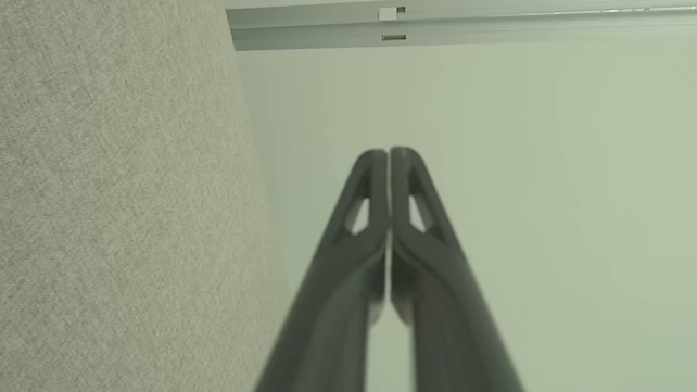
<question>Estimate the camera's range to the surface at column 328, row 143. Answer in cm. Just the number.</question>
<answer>87.5</answer>
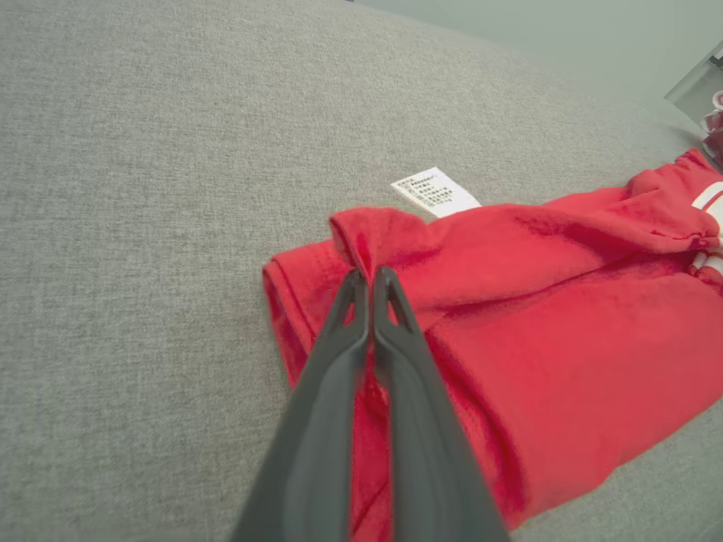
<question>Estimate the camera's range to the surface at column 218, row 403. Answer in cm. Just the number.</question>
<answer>12.5</answer>
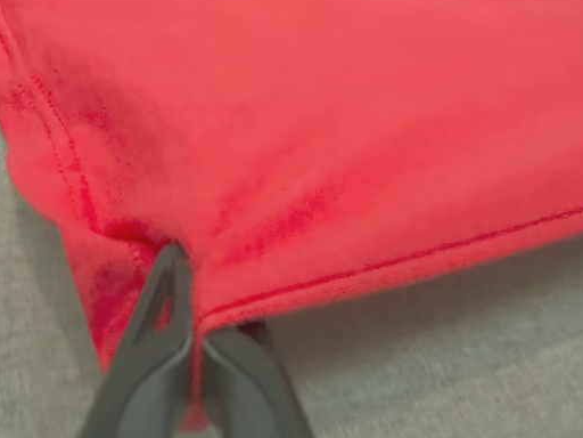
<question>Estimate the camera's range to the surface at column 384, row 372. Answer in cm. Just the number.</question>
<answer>14.5</answer>
